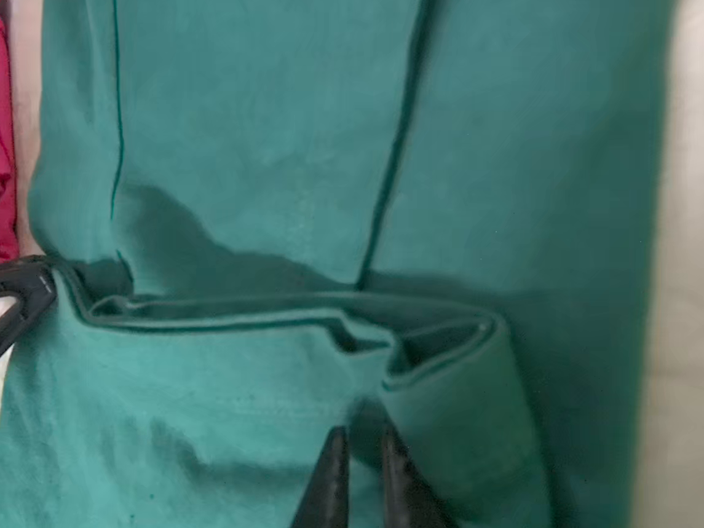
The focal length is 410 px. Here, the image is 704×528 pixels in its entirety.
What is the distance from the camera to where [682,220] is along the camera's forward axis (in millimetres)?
71

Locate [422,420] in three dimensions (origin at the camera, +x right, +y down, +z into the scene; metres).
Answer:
(0.015, 0.029, 0.087)

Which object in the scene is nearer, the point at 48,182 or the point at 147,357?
the point at 147,357

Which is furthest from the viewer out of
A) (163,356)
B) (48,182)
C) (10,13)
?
(10,13)

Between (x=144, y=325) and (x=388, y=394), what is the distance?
85 mm

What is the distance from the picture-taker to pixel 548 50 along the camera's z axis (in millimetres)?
73

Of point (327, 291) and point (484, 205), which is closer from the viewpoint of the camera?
point (484, 205)

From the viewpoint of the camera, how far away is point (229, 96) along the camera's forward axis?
0.122 meters

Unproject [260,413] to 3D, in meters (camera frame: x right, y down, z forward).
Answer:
(-0.024, 0.037, 0.116)

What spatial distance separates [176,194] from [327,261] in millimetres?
66

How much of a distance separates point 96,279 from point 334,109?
0.132 meters

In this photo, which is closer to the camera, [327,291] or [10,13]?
[327,291]

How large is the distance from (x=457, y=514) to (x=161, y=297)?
0.335 feet

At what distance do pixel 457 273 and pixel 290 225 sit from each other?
0.046 m

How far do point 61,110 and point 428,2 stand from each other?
18.9cm

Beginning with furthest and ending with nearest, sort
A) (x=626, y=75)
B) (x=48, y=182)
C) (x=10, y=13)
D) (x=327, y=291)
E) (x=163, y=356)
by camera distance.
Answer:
1. (x=10, y=13)
2. (x=48, y=182)
3. (x=163, y=356)
4. (x=327, y=291)
5. (x=626, y=75)

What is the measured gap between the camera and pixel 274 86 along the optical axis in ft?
0.362

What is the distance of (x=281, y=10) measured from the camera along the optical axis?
107mm

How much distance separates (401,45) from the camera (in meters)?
0.086

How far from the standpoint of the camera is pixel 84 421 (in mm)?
165

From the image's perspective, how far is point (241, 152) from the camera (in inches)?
4.68

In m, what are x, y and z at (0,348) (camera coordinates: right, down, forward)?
(-0.152, 0.033, 0.190)

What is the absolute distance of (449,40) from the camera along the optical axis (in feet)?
0.269
